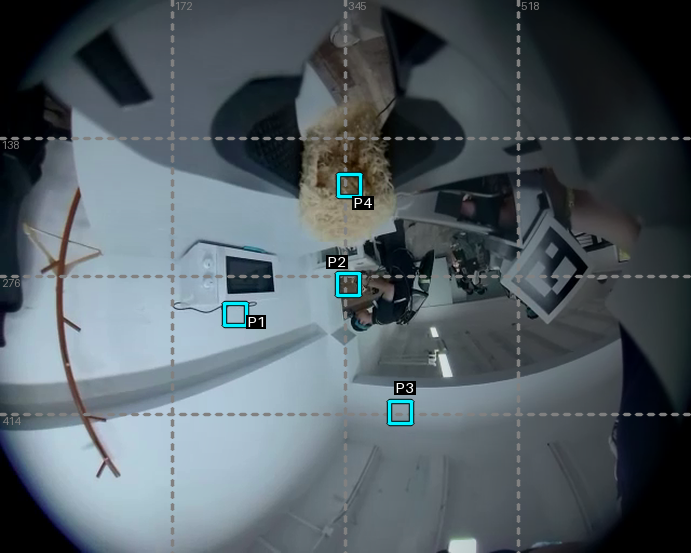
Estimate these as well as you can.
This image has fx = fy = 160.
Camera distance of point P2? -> 10 ft, roughly.
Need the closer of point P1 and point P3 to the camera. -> Closer: point P1
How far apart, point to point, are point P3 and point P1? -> approx 6 ft
